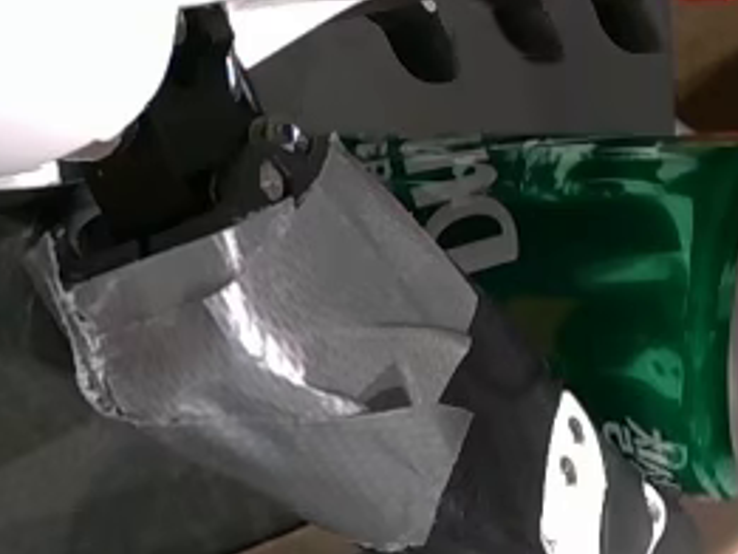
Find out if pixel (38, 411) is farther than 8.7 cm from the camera yes
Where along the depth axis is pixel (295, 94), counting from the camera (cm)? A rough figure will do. 27 cm
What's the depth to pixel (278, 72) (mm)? 266 mm
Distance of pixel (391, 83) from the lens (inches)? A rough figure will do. 12 in
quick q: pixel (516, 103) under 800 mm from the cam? yes
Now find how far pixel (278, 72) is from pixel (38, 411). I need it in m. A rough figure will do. 0.10 m
